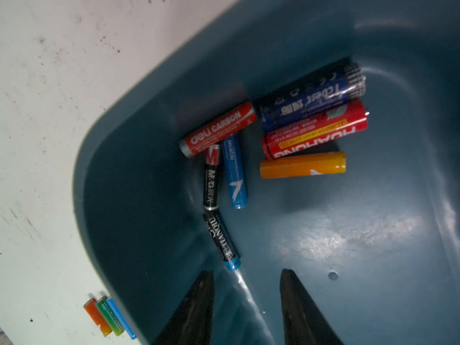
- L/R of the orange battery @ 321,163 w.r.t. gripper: Right
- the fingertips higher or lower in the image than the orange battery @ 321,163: Lower
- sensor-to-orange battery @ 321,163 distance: 9.6 centimeters
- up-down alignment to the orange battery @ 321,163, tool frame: Up 4.7 centimeters
